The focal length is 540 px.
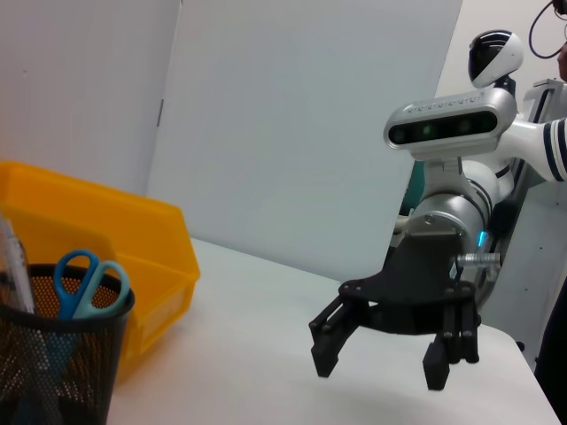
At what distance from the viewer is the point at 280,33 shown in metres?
0.804

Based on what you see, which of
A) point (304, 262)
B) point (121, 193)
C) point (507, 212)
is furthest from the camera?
point (507, 212)

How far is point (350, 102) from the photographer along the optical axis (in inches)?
31.48

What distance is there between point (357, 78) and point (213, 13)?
238 millimetres

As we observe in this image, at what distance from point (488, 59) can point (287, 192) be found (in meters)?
1.389

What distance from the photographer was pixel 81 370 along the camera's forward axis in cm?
30.8

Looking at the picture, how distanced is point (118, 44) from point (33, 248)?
370 millimetres

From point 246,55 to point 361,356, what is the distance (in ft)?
1.578

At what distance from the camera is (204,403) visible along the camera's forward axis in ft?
1.396

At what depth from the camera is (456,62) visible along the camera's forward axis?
2.421 meters

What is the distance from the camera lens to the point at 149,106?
0.822 m

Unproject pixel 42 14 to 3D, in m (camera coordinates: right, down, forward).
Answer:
(-0.229, -0.195, 0.530)

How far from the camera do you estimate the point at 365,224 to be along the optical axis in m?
0.825

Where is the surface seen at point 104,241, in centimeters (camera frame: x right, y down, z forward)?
(-12.4, 1.9, 38.9)

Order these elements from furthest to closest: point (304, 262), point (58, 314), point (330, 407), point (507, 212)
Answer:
1. point (507, 212)
2. point (304, 262)
3. point (330, 407)
4. point (58, 314)

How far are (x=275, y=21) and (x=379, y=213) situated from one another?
0.326 metres

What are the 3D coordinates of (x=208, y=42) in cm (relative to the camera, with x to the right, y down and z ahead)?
(-10.5, -26.4, 82.8)

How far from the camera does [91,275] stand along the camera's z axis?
349 mm

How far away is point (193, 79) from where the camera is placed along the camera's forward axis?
842mm

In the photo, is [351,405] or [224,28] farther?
[224,28]

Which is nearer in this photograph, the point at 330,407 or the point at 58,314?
the point at 58,314

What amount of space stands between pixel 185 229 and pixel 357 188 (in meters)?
0.368

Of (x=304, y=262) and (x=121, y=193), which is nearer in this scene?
(x=121, y=193)
